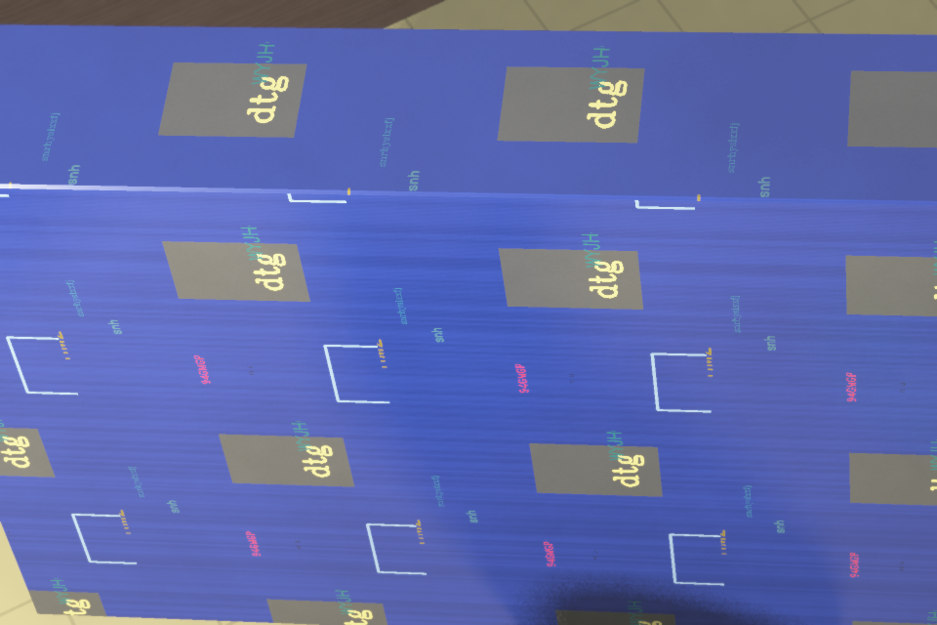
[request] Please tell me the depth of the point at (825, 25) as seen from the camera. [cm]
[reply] 111.0 cm
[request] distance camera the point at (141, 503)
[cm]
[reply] 94.0 cm
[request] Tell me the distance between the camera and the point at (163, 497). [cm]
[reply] 93.6 cm
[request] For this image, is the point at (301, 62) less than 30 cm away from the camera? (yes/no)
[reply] no
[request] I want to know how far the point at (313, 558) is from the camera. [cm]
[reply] 95.4 cm
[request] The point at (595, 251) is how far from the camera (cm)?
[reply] 82.0 cm
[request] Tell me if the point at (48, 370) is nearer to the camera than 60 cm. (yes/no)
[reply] no
